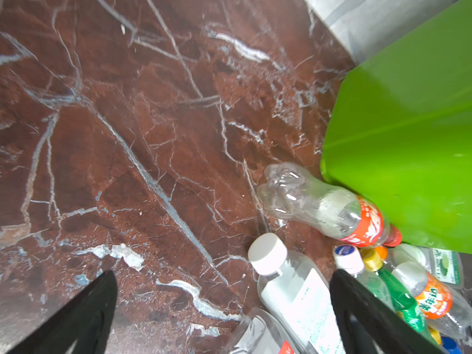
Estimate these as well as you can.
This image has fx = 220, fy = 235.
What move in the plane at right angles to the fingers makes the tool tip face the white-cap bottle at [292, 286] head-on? Move the gripper 73 mm right and 122 mm down.
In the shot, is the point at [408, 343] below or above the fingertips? The point at [408, 343] appears below the fingertips in the shot.
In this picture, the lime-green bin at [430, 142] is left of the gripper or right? Right, that's it.
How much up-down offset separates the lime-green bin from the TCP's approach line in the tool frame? Around 8 mm up, I think.
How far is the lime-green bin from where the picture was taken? That's 209 mm.
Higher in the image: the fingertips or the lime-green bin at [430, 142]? The lime-green bin at [430, 142] is higher in the image.
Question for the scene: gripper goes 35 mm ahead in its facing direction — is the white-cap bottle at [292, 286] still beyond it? Yep.
